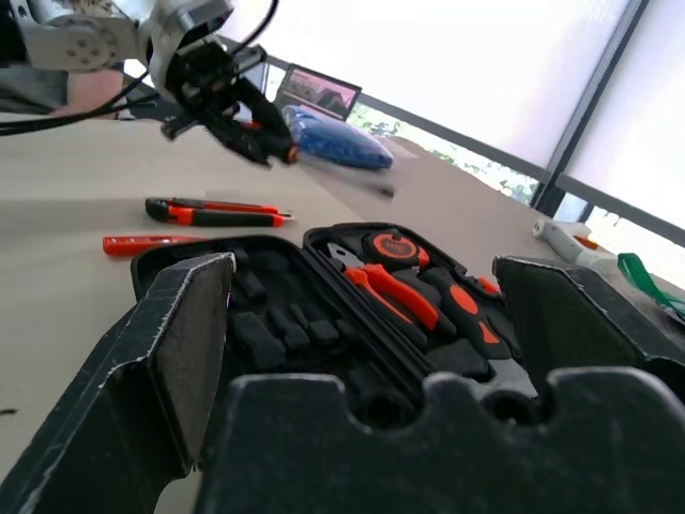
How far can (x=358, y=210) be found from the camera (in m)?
0.573

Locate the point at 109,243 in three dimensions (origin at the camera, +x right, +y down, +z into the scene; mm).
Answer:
(-186, -9, 342)

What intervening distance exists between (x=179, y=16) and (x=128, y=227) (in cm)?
19.3

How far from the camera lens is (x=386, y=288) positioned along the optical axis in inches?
14.64

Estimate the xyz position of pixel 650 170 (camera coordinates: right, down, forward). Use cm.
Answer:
(56.7, -15.2, 75.6)

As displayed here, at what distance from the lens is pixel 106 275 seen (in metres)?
0.334

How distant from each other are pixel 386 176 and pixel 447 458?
0.725 m

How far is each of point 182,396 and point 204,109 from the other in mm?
358

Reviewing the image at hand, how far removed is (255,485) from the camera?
4.0 centimetres

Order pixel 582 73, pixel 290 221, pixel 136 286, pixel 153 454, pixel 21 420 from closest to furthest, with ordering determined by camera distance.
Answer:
pixel 153 454, pixel 21 420, pixel 136 286, pixel 290 221, pixel 582 73

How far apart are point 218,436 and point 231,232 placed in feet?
1.308

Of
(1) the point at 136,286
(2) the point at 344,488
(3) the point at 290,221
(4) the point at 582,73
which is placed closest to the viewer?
(2) the point at 344,488

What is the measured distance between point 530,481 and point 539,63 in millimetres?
994

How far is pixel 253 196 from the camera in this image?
0.525m

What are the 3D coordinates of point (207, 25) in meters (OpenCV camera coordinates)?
(-0.098, -0.173, 0.314)

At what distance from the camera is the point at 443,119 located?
39.03 inches

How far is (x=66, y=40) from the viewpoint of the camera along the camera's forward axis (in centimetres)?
31.1

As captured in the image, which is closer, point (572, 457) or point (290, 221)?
point (572, 457)

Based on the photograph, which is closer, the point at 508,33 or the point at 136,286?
the point at 136,286

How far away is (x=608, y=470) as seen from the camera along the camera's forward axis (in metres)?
0.041

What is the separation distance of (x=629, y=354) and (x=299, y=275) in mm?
315

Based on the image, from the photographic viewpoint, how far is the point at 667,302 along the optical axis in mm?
492

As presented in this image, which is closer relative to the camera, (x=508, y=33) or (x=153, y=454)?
(x=153, y=454)
